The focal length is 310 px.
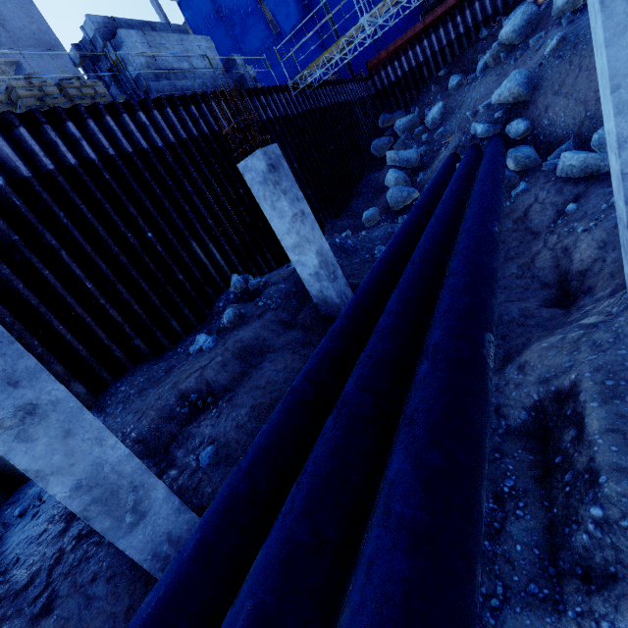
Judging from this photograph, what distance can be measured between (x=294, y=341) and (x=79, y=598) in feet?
15.4

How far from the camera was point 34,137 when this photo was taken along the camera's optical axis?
22.3 feet

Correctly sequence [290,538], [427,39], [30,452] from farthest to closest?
[427,39], [30,452], [290,538]

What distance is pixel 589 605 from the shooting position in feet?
8.40

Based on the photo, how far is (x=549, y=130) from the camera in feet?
35.8

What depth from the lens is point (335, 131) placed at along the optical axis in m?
17.5

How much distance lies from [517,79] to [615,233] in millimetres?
9321

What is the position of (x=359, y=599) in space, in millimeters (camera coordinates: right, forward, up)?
(252, 1732, -1573)

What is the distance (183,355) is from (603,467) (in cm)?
737

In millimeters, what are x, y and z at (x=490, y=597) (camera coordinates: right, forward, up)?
(1634, 2912, -2625)

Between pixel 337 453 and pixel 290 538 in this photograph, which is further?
pixel 337 453

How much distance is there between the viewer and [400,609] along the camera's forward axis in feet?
5.23

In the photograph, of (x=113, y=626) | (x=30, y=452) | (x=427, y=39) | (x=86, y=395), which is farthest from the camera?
(x=427, y=39)

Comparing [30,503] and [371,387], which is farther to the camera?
[30,503]

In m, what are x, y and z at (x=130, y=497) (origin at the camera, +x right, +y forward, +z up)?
(-1.83, 3.13, -1.83)

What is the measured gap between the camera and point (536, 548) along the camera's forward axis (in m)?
3.09

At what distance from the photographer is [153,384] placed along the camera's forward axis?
6.68 metres

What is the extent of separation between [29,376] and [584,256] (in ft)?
28.9

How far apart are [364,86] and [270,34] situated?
47.0ft

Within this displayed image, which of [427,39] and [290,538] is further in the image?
[427,39]

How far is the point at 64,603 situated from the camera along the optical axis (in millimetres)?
3598

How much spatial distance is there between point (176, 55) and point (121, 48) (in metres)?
1.75

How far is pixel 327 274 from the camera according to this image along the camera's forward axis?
646 cm
